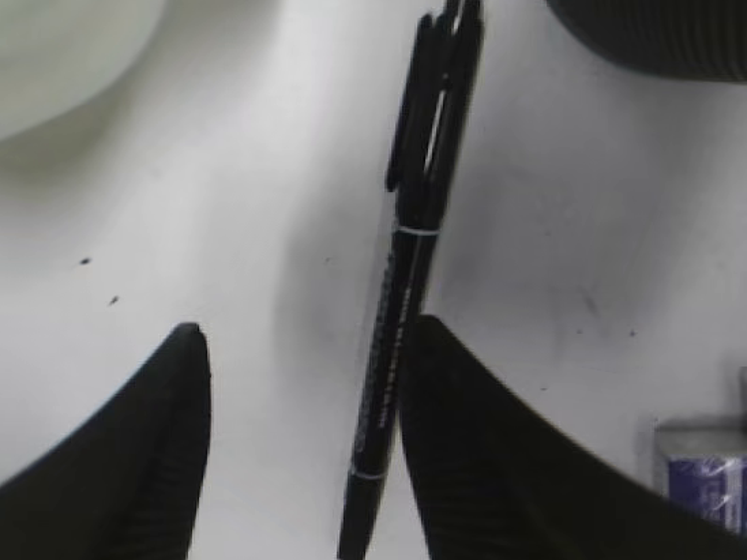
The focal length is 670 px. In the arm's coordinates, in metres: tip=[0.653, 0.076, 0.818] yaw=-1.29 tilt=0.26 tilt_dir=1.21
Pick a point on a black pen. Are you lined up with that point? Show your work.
Black pen: at (449, 42)
Spot straight below the gripper: (340, 289)
Gap right in the image ~ 0.023 m
Gap up in the image ~ 0.058 m
Image right, in the arm's axes = (cos(yaw), sin(yaw)) = (cos(-1.29), sin(-1.29)) = (0.277, -0.961)
Image up, in the arm's axes = (-sin(yaw), cos(yaw)) = (0.961, 0.277)
Move = gap right * image right + gap up * image up = 0.023 * (0.277, -0.961) + 0.058 * (0.961, 0.277) = (0.062, -0.006) m
New position = tip + move = (0.653, 0.076) + (0.062, -0.006) = (0.715, 0.070) m
Length of the move = sqrt(0.062**2 + (-0.006)**2) = 0.062 m
Lined up (within 0.02 m)? 0.062 >= 0.02, so no
